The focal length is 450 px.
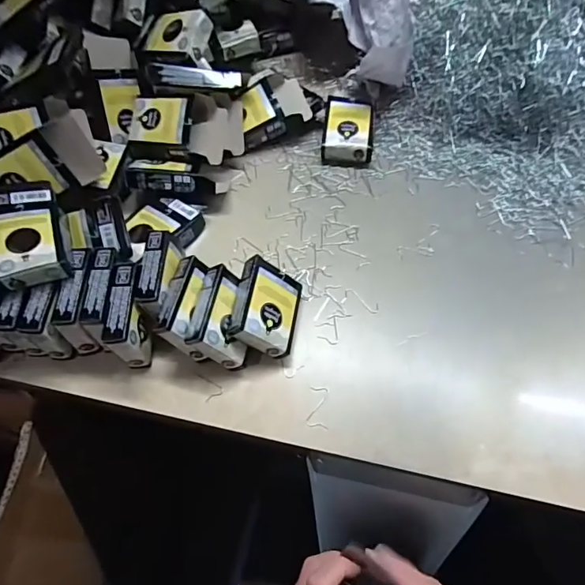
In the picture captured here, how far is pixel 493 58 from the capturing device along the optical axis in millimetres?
503

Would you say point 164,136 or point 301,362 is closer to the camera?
point 301,362

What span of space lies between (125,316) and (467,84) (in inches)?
16.90

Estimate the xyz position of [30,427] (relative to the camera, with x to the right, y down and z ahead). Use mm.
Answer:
(-248, 130, 416)

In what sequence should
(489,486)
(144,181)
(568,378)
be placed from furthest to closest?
(144,181) → (568,378) → (489,486)

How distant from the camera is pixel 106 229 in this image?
0.413 meters

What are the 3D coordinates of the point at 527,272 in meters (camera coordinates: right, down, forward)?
(0.228, -0.016, 0.435)

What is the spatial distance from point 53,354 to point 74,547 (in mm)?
266

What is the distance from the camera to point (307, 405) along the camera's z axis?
0.373 m

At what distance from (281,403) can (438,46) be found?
417 mm

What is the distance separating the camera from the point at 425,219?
47.6 centimetres

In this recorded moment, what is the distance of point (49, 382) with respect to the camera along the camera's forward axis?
0.387 m

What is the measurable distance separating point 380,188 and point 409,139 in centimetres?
8.1

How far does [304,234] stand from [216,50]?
258mm

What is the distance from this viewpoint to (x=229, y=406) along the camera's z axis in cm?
37.3

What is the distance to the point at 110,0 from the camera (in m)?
0.524

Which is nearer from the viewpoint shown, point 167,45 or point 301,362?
point 301,362

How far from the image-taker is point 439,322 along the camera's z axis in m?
0.412

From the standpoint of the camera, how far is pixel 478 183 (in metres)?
0.499

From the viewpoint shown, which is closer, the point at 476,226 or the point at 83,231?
the point at 83,231

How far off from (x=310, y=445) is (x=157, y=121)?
1.171 feet

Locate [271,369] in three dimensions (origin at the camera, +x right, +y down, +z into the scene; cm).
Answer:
(-1.7, 7.1, 39.1)

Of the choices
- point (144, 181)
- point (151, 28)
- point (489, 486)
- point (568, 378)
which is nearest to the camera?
point (489, 486)
